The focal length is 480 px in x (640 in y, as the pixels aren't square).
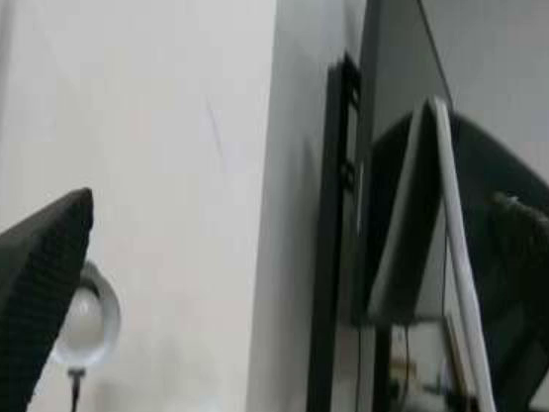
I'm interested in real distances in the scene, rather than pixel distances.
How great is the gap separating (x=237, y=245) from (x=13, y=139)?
0.733 meters

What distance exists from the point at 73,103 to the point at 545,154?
7.524 feet

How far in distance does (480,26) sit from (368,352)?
2011 millimetres

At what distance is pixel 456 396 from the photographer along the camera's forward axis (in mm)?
2578

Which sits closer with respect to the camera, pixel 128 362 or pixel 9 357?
pixel 9 357

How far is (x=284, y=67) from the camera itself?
0.976m

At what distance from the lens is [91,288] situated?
0.743 meters

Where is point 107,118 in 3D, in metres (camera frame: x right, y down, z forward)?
(-0.393, -0.153, 1.106)

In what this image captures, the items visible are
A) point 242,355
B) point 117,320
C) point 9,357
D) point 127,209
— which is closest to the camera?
point 9,357

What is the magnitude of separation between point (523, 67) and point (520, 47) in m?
0.090

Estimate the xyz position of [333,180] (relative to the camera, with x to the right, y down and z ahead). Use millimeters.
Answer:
(119, -38, 986)

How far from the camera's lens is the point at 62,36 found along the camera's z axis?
1205 millimetres

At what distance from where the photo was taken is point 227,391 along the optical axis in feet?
2.942

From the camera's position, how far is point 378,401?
1.335m

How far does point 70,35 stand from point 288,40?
0.588 metres

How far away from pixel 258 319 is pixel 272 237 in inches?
4.81

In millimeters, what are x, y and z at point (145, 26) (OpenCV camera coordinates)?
(-297, -310, 1085)

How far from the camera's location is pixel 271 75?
935 millimetres

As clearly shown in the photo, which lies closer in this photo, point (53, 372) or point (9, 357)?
point (9, 357)

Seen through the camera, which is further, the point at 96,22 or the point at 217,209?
the point at 96,22

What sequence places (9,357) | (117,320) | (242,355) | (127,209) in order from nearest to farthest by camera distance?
(9,357) → (117,320) → (242,355) → (127,209)

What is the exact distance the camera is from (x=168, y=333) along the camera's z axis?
96.9cm

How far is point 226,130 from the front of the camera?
96.3 cm
